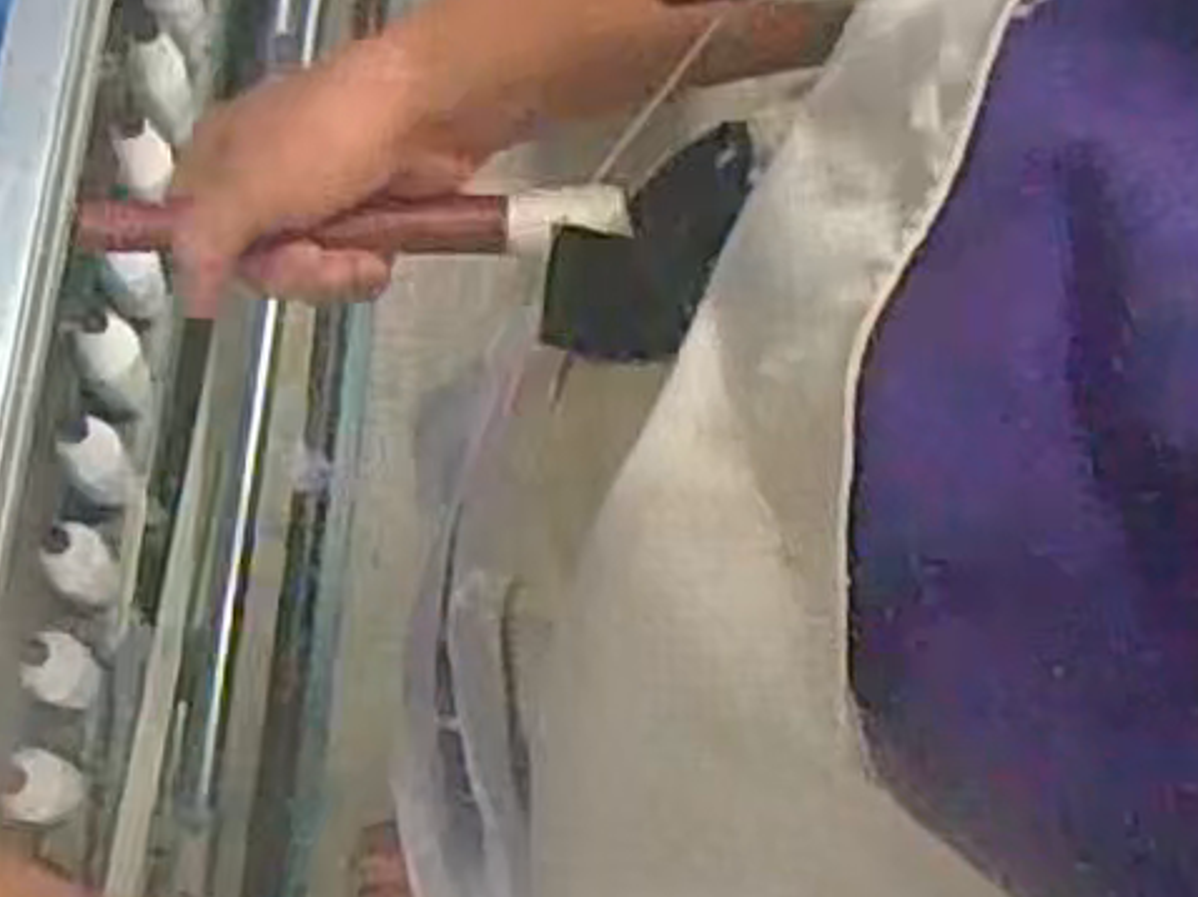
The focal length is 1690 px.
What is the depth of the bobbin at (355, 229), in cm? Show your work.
Endpoints: (77, 236), (628, 215)
Real size ≈ 19.7 cm
Size in pixels = √((628 - 77)² + (236 - 215)²) = 551 px
Distance = focal length · real size / size in pixels = 1690 · 19.7 / 551 = 60.4 cm
